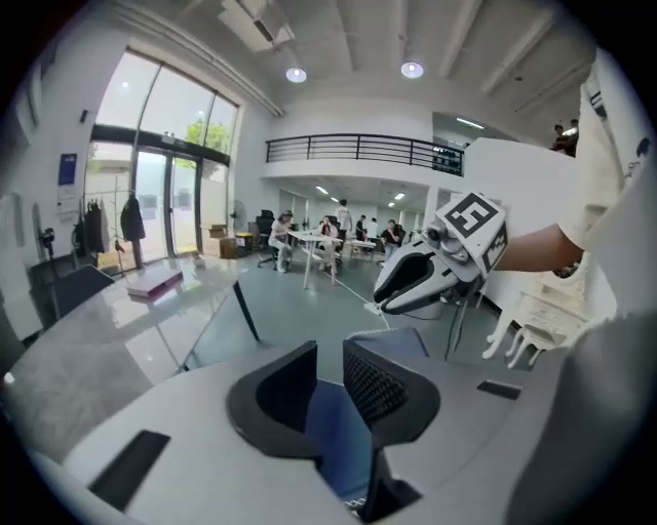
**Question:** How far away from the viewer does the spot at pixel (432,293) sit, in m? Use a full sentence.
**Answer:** The camera is separated from the spot at pixel (432,293) by 0.163 metres.

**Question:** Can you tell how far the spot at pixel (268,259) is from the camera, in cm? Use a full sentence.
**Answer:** In this image, the depth of the spot at pixel (268,259) is roughly 316.9 centimetres.

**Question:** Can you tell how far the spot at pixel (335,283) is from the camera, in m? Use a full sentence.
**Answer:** The distance between the lens and the spot at pixel (335,283) is 2.617 metres.

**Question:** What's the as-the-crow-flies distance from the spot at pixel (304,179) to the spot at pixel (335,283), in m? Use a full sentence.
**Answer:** The segment joining the spot at pixel (304,179) and the spot at pixel (335,283) has a length of 4.767 metres.

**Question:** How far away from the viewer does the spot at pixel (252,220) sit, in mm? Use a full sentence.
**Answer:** From the viewpoint of this photo, the spot at pixel (252,220) is 4623 millimetres away.

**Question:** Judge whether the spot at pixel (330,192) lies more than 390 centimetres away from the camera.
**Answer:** yes

